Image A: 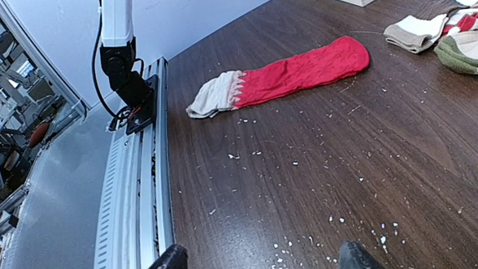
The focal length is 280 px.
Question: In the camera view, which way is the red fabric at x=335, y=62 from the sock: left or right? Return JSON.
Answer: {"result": "left"}

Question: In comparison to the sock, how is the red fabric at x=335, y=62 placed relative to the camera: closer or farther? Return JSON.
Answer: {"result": "farther"}

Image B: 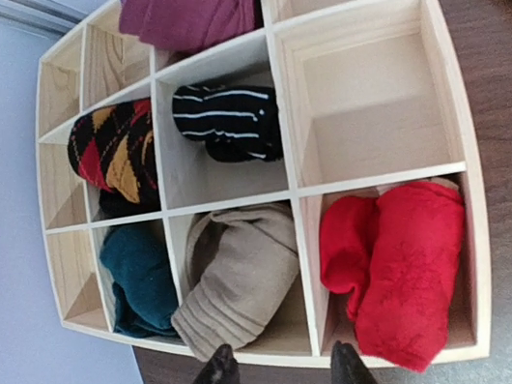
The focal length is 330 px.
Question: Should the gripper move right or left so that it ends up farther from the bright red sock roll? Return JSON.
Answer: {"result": "left"}

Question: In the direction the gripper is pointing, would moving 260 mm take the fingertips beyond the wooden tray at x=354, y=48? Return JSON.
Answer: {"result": true}

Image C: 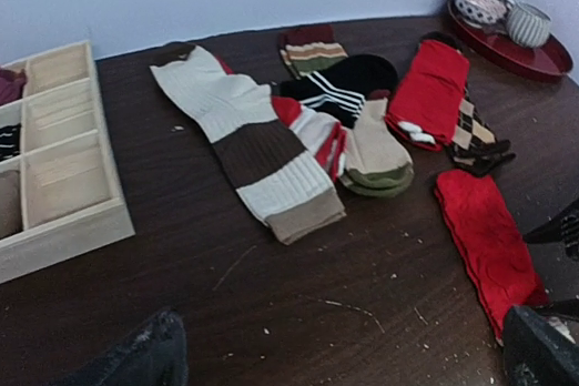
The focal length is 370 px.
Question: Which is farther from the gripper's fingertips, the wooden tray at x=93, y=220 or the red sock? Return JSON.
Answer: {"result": "red sock"}

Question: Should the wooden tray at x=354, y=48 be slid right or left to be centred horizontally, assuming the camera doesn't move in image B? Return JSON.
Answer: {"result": "left"}

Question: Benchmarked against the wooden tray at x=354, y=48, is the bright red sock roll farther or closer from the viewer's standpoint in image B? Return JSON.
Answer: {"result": "closer"}

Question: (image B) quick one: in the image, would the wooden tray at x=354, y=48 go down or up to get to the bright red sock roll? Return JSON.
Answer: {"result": "down"}

